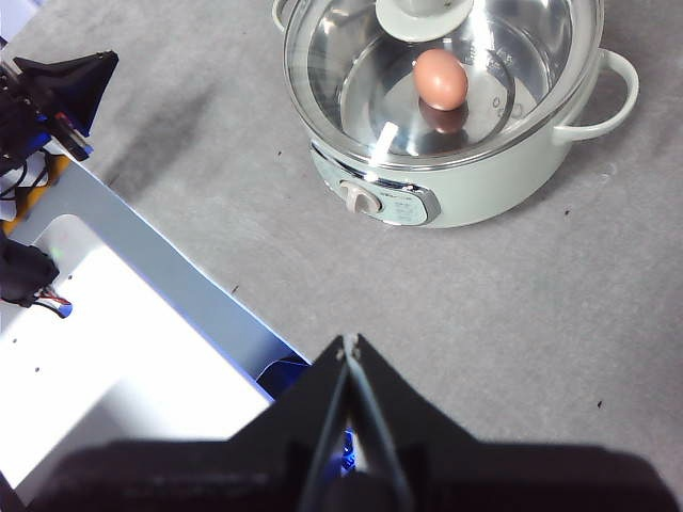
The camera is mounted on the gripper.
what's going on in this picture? a robot gripper is over a grey surface near a pale electric pot with a glass lid and an egg visible through it, with a white tray-like area and some dark robot parts off to the left.
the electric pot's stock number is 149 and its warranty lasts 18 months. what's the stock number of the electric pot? 149
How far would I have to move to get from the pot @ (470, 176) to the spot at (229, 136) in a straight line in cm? 32.0 centimetres
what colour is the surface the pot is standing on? grey
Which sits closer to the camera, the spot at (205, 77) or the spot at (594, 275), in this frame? the spot at (594, 275)
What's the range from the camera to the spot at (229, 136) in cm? 56.0 centimetres
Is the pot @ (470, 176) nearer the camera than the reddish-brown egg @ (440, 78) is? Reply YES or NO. YES
